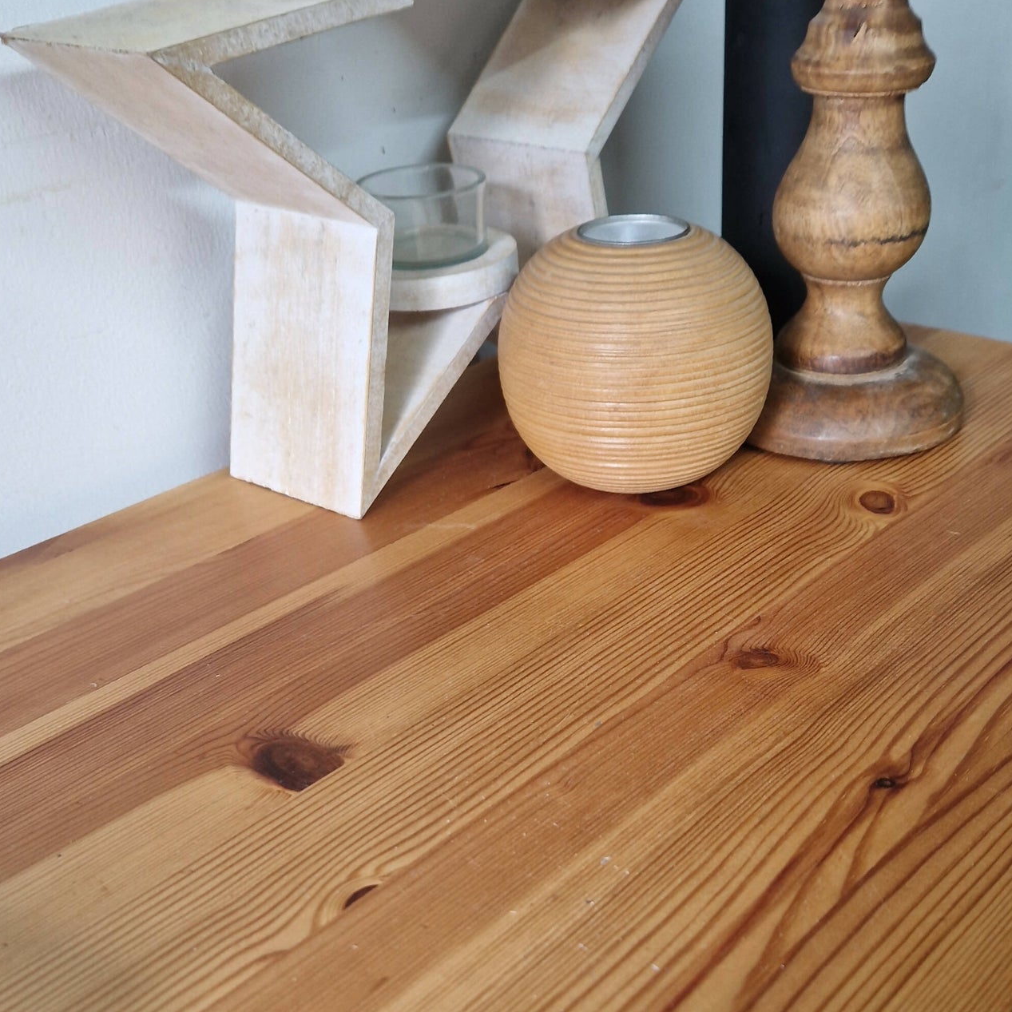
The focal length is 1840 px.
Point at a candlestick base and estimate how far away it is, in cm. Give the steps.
Pixel: (859, 411)
Edges: (755, 426), (962, 399)
Apparent span = √((962 − 755)² + (426 − 399)²) = 209 px
Actual span ≈ 8.1 cm
Depth = focal length × actual span / apparent span = 1840 × 8.1 / 209 = 71.3 cm
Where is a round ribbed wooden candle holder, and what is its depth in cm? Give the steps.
Pixel: (634, 354)
Edges: (579, 483), (693, 224)
Apparent span = √((693 − 579)² + (483 − 224)²) = 283 px
Actual span ≈ 10.0 cm
Depth = focal length × actual span / apparent span = 1840 × 10.0 / 283 = 65.0 cm
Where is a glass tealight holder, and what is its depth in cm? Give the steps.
Pixel: (431, 212)
Edges: (382, 169), (478, 253)
Apparent span = √((478 − 382)² + (253 − 169)²) = 128 px
Actual span ≈ 5.0 cm
Depth = focal length × actual span / apparent span = 1840 × 5.0 / 128 = 71.9 cm
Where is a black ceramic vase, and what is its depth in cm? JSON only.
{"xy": [769, 57], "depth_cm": 73.7}
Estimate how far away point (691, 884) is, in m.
0.505
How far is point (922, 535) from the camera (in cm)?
65.8
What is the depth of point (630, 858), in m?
0.514
